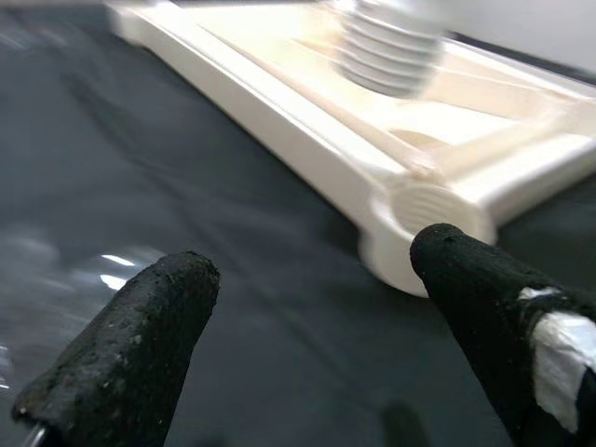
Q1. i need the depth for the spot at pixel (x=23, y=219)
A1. Approximately 20.8 centimetres.

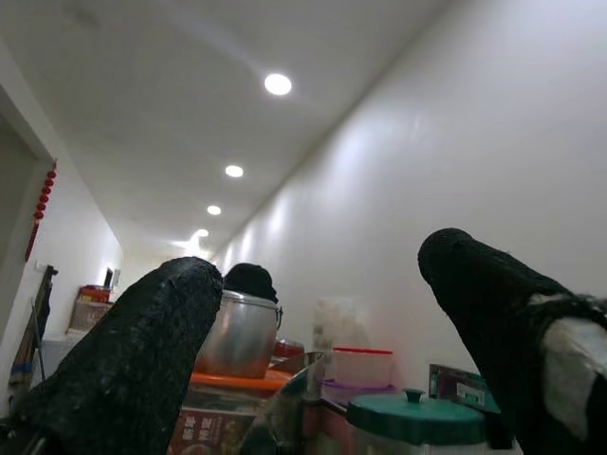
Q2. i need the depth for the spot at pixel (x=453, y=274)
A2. Approximately 8.6 centimetres.

